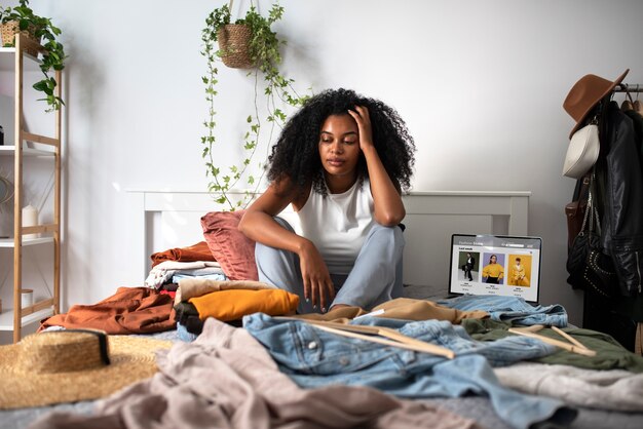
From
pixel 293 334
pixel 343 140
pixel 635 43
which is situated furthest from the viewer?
pixel 635 43

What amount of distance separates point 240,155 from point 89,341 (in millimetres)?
1695

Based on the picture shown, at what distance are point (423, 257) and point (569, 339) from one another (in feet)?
4.11

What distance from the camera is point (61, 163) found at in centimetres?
280

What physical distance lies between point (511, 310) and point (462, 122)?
119cm

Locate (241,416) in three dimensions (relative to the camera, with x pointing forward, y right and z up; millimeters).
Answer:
(802, -106, -268)

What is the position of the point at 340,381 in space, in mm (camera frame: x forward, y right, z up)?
(1033, 33, -286)

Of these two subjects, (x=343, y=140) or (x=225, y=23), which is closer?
(x=343, y=140)

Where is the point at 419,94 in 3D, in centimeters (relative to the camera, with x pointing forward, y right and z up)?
(267, 43, 53)

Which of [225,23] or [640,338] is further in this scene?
[225,23]

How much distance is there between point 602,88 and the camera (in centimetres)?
236

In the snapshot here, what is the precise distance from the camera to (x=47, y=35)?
2.61m

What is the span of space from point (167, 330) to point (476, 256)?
1.24 meters

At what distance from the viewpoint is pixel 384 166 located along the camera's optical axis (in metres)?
2.23

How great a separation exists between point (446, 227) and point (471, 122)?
49 cm

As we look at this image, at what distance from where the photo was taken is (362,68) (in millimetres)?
2682

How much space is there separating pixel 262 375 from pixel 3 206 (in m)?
2.38

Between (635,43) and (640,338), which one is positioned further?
(635,43)

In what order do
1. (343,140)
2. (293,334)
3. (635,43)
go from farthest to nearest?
(635,43) → (343,140) → (293,334)

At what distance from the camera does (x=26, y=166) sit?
2848 mm

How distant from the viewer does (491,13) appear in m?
2.63

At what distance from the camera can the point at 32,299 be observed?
268 cm

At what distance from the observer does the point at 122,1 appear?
276cm
